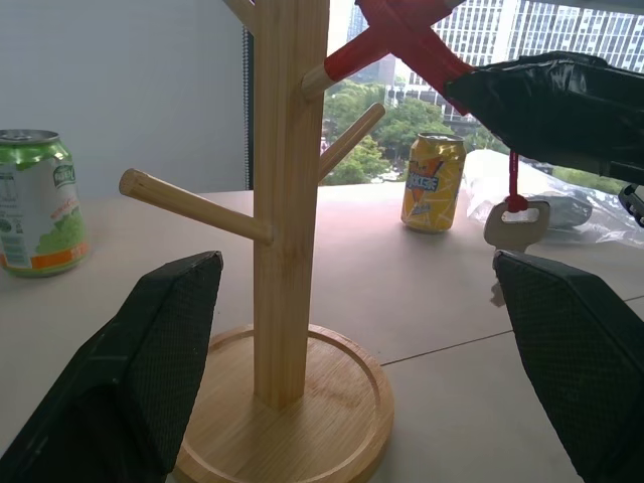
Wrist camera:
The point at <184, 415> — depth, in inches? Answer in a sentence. The depth at the point at <184, 415> is 3.0 inches.
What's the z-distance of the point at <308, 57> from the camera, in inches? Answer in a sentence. Looking through the camera, the point at <308, 57> is about 5.5 inches away.
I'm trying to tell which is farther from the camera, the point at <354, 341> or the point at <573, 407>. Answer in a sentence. Between the point at <354, 341> and the point at <573, 407>, the more distant from the lens is the point at <354, 341>.
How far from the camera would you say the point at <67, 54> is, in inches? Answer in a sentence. Along the camera's viewing axis, the point at <67, 54> is 20.3 inches out.
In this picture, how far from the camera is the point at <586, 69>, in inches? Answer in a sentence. In this image, the depth of the point at <586, 69> is roughly 4.3 inches.
